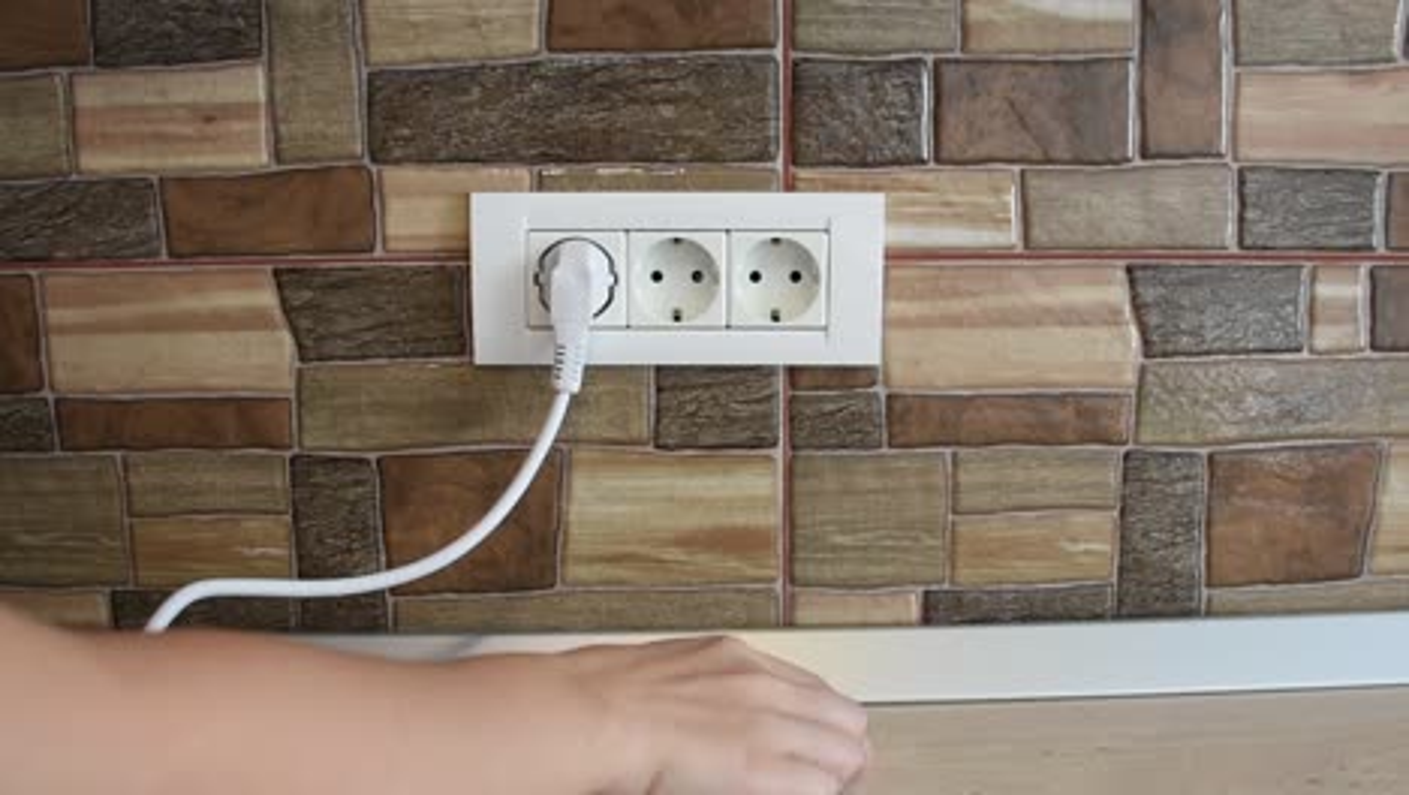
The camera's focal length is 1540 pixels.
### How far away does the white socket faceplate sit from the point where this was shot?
69.1 centimetres.

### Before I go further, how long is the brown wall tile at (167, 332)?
11.0 centimetres.

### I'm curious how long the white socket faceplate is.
18.6 centimetres.

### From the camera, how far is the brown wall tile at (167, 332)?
71.0 centimetres.

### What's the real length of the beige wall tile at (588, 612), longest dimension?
17.9 centimetres.

